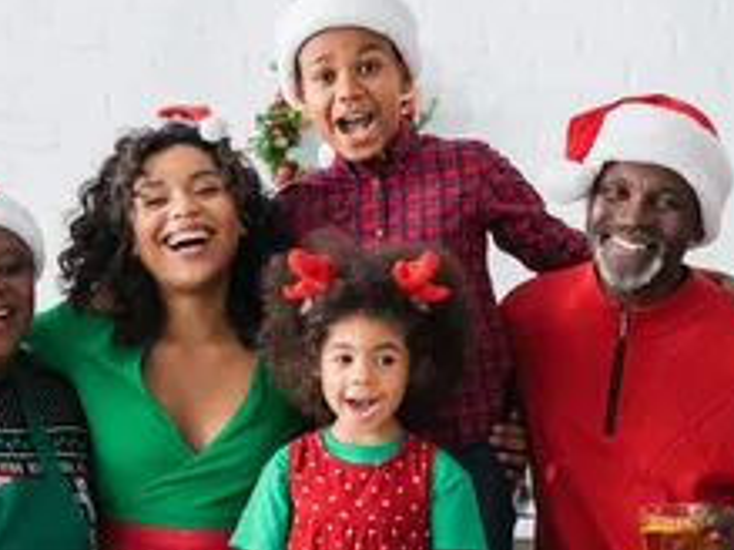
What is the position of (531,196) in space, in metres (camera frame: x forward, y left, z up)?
(2.94, -0.28, 0.14)

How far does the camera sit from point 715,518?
2.23m

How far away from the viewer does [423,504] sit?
7.62 feet

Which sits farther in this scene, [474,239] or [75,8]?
[75,8]

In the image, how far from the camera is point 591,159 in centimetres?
255

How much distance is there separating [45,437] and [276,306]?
1.29 feet

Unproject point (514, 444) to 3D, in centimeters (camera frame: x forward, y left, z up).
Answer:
(265, -23, -27)

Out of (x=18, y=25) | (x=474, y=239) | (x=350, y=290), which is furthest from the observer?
(x=18, y=25)

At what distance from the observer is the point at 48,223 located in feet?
15.4

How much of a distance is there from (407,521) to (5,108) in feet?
8.91

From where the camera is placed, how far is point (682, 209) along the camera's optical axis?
99.4 inches

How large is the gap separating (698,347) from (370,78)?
718 mm

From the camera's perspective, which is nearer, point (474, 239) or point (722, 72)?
point (474, 239)

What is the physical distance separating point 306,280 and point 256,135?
2.25m

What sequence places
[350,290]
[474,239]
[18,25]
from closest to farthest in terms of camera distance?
[350,290], [474,239], [18,25]

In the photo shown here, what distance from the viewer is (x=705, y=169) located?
2559 millimetres

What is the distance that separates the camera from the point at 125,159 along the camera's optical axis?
2.59 m

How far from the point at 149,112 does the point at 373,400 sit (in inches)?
99.5

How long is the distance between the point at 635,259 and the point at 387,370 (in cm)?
40

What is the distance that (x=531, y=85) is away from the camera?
15.7 feet

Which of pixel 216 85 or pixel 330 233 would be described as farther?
pixel 216 85

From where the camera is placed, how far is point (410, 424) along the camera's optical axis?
2616 mm

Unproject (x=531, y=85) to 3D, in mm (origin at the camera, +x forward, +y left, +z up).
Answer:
(4784, -462, 538)
